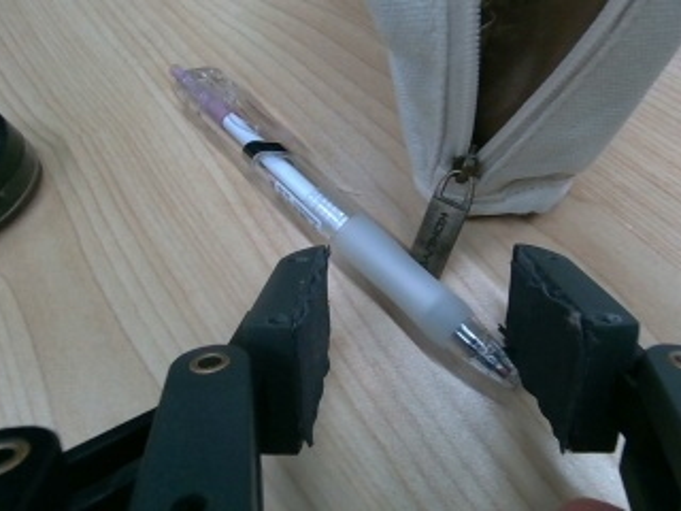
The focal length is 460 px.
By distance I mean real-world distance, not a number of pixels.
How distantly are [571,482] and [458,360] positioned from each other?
3.3cm

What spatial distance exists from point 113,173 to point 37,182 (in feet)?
0.082

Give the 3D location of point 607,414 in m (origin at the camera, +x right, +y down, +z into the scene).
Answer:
(0.040, 0.024, 0.066)

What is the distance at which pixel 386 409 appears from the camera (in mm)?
102

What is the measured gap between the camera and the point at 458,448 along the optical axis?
95mm

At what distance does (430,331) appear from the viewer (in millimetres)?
103

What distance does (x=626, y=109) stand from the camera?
8.9 cm

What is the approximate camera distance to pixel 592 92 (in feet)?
0.275

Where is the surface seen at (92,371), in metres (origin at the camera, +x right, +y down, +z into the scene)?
(-0.060, 0.028, 0.117)

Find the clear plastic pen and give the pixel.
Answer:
(343,220)

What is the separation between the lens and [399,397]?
0.103m

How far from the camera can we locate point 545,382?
0.074m

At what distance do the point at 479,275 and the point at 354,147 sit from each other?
0.190 ft

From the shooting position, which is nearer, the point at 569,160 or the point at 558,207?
the point at 569,160

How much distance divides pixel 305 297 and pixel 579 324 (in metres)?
0.042

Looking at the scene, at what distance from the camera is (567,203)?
12.2 cm

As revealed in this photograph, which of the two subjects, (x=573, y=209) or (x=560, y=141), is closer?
(x=560, y=141)

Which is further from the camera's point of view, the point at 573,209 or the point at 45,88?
the point at 45,88
